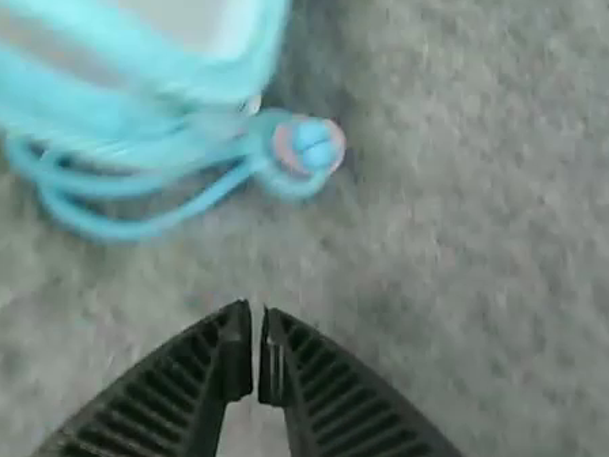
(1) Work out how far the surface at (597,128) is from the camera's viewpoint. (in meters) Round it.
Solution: The surface at (597,128) is at a depth of 0.23 m.
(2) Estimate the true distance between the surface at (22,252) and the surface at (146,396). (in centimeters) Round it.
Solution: The distance separating the surface at (22,252) and the surface at (146,396) is roughly 10 cm.
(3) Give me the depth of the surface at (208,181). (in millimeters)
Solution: From the viewpoint of this photo, the surface at (208,181) is 199 mm away.
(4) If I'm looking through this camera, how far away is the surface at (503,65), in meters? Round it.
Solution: From where the picture was taken, the surface at (503,65) is about 0.23 m away.
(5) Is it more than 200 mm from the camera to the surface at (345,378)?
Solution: Nope.
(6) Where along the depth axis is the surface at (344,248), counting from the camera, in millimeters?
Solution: Seen from the camera, the surface at (344,248) lies at a depth of 205 mm.
